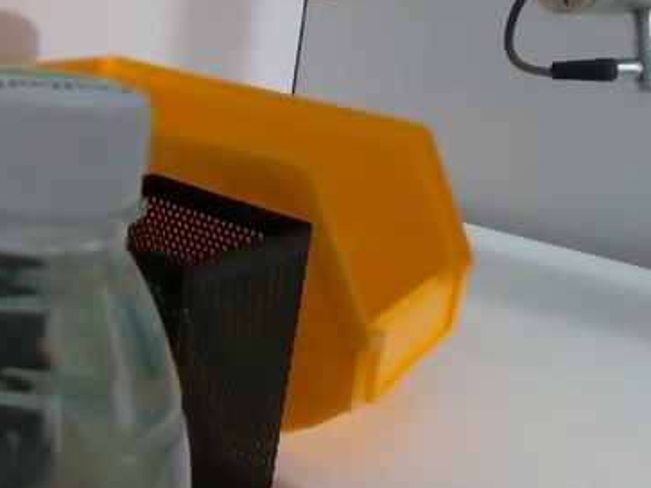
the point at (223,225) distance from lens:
38.9 centimetres
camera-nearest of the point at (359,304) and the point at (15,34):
the point at (359,304)
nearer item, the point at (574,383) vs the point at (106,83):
the point at (106,83)
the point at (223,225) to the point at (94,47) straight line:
27.4 centimetres
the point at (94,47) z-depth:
62.4 centimetres
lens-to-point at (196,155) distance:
41.7 centimetres
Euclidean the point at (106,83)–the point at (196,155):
23.8 centimetres
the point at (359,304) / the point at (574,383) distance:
20.0 centimetres
